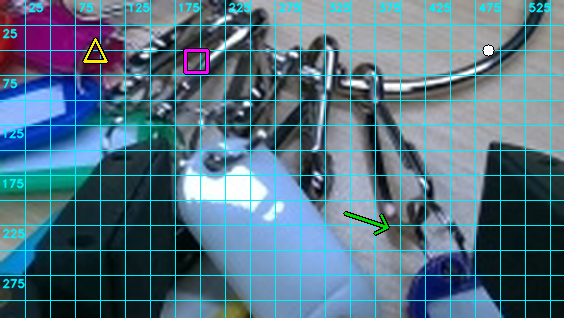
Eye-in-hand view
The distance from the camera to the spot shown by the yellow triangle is 13.7 cm.
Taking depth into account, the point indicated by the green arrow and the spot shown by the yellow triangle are 7.4 cm apart.
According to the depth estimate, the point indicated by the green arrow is 12.5 cm from the camera.
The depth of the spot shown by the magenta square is 13.5 cm.
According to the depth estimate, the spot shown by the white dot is 14.7 cm from the camera.
